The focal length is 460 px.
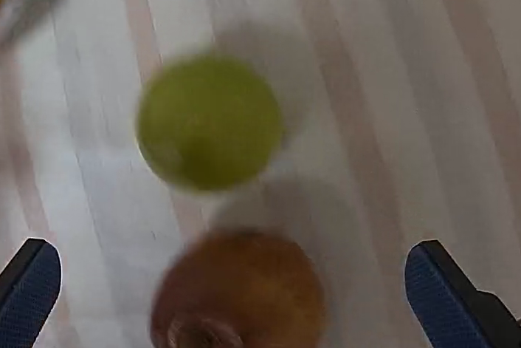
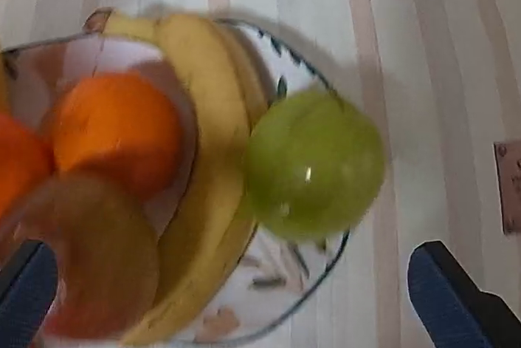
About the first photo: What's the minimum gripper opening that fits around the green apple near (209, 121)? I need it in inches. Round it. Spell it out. Two inches
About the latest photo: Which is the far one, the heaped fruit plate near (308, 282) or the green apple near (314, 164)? The heaped fruit plate
